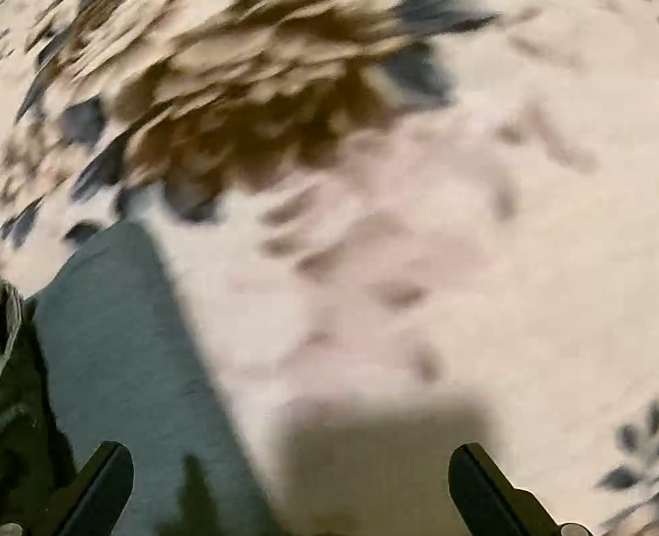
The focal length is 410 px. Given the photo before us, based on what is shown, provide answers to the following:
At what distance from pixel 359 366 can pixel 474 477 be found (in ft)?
0.26

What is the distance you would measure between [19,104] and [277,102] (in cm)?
26.7

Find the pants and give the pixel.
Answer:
(152,413)

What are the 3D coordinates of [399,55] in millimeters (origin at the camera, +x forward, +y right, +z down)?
(179, 35, -103)

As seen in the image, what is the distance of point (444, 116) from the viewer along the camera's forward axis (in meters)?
0.17

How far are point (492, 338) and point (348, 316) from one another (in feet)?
0.19

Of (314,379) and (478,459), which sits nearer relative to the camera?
(478,459)

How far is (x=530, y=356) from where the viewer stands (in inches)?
5.76

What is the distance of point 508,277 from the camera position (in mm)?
153

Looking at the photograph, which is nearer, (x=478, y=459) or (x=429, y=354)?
(x=478, y=459)

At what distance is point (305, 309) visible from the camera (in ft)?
0.56

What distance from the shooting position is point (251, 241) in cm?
18.1

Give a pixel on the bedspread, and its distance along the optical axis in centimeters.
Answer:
(493,279), 15.4 centimeters

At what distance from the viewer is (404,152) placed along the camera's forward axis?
17.1cm

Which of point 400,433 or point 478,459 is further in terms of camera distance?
point 400,433

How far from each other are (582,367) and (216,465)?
0.16 m

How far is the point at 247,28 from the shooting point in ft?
0.67

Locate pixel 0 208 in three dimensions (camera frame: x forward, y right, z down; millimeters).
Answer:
(241, -249, -57)

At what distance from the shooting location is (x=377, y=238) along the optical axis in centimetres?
16.8
